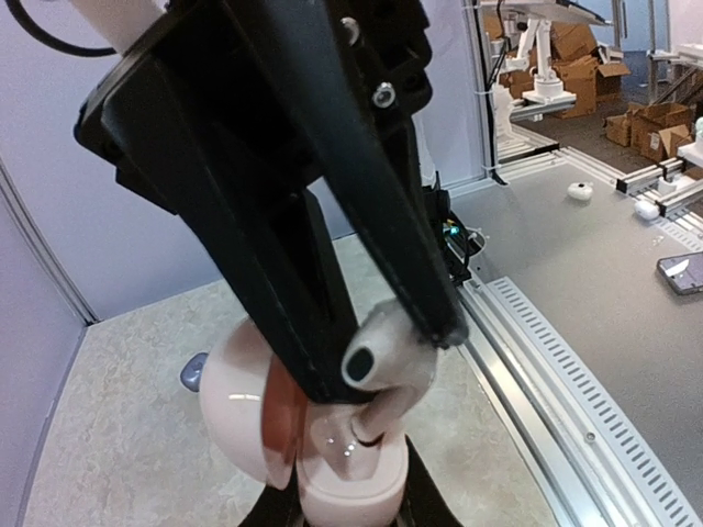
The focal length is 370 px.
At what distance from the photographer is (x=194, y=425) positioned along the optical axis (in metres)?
0.45

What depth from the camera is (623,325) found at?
1.309 feet

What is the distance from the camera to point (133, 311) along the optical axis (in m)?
0.72

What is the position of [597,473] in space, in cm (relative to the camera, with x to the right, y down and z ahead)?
(24.6, 21.3, 27.1)

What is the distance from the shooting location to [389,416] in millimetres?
61

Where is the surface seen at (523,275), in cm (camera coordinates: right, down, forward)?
(26.8, 2.5, 53.1)

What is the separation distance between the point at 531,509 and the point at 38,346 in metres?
0.86

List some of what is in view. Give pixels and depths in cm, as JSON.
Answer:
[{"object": "white earbud", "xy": [398, 339], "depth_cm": 5.0}, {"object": "open pink case", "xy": [236, 406], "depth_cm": 5.8}]

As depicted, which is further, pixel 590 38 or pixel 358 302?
pixel 590 38

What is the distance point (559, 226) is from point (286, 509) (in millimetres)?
674

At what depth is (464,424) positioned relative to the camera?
36.9 cm

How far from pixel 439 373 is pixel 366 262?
27.4cm

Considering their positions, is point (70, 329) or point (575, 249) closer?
point (575, 249)

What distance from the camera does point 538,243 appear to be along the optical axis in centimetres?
58.2

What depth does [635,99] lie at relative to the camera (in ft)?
10.63

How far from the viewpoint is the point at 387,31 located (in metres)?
0.09

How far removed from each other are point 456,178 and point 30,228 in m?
0.97

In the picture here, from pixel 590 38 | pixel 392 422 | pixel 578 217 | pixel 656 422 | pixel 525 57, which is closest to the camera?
pixel 392 422
